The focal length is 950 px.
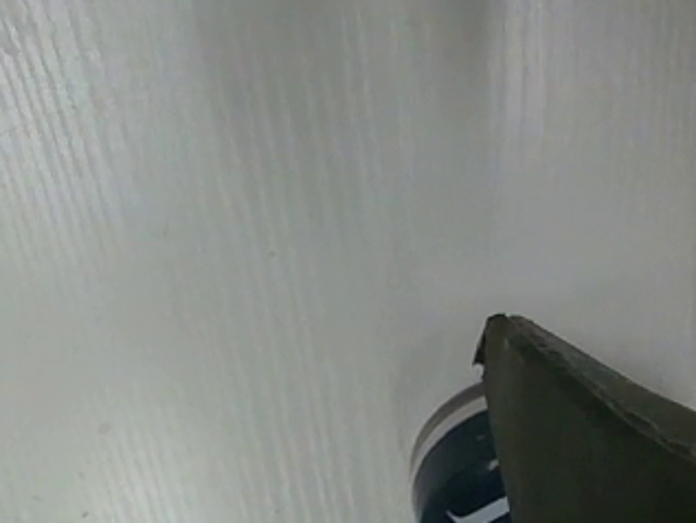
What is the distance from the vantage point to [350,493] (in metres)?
0.272

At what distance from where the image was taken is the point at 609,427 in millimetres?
103

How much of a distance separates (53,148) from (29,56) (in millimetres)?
23

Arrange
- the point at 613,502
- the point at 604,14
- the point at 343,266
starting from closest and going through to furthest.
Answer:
the point at 613,502 < the point at 604,14 < the point at 343,266

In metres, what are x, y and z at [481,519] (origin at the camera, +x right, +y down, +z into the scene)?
(0.032, 0.064, 0.242)

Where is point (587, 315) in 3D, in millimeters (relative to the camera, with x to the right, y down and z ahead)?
(59, 13, 245)

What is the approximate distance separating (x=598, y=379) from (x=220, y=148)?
0.413ft

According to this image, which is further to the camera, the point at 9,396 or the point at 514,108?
the point at 9,396

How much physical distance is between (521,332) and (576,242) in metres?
0.104

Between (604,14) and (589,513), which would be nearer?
(589,513)

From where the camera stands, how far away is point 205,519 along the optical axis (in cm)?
27.5

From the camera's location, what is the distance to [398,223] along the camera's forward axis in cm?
23.1

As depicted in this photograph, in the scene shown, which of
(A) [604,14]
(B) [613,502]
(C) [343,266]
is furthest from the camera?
(C) [343,266]

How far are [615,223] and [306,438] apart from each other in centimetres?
9.9

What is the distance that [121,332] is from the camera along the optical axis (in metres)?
0.244

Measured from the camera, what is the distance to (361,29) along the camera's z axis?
0.207 m

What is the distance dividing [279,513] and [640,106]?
147 mm

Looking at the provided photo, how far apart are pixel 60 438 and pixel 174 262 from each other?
0.067m

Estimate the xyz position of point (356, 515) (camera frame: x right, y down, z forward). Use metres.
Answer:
(0.002, 0.072, 0.276)

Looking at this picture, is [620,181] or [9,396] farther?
[9,396]

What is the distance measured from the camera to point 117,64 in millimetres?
209

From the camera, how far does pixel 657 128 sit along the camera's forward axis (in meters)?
0.221

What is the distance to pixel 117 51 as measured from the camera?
0.680ft
